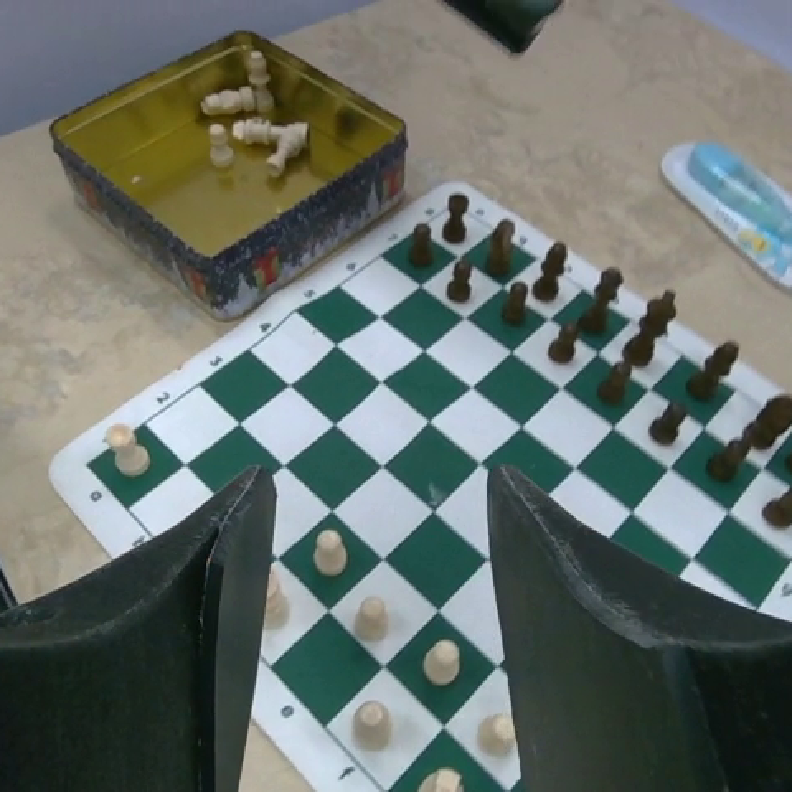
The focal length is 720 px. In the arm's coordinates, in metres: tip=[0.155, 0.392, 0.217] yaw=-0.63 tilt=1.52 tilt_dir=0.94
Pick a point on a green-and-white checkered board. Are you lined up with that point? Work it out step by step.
Green-and-white checkered board: pixel (372, 388)
Where the gripper would land, going straight down: (376, 693)
Offset right in the picture ≈ -0.004 m
Offset up in the picture ≈ 0.174 m
Picture right, in the arm's axes = (cos(yaw), sin(yaw)) = (cos(-0.63), sin(-0.63)) = (0.808, -0.589)
Picture up, in the arm's axes = (-sin(yaw), cos(yaw)) = (0.589, 0.808)
Move = offset right × picture right + offset up × picture up = -0.004 × (0.808, -0.589) + 0.174 × (0.589, 0.808) = (0.099, 0.143) m
New position = tip + move = (0.155, 0.392) + (0.099, 0.143) = (0.254, 0.535) m
Length of the move = √(0.099² + 0.143²) = 0.174 m
Lined up (within 0.02 m)? 0.174 ≥ 0.02, so no
